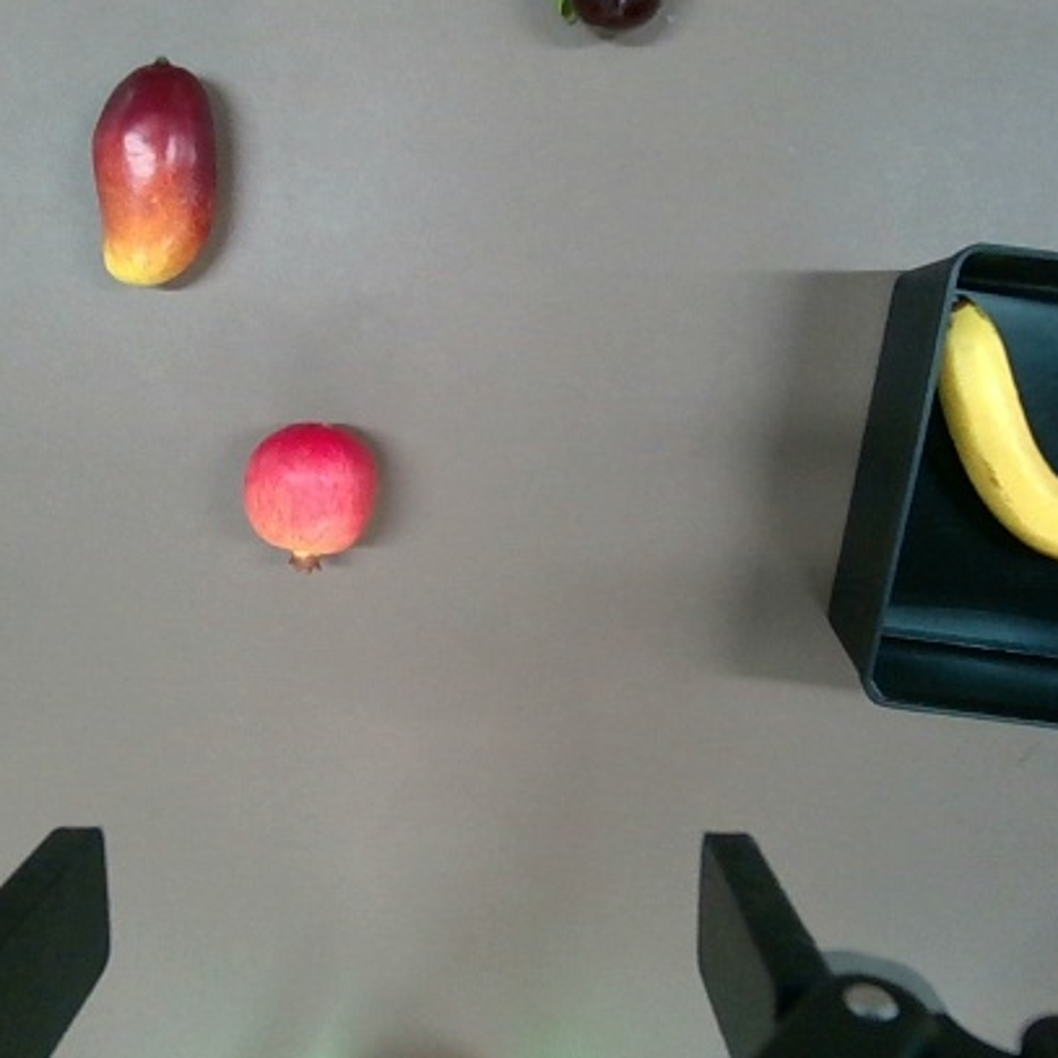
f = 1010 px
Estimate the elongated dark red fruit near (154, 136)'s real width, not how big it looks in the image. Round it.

6 cm

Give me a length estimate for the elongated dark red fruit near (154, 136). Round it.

That's around 12 cm.

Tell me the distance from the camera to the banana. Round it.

The depth is 55 cm.

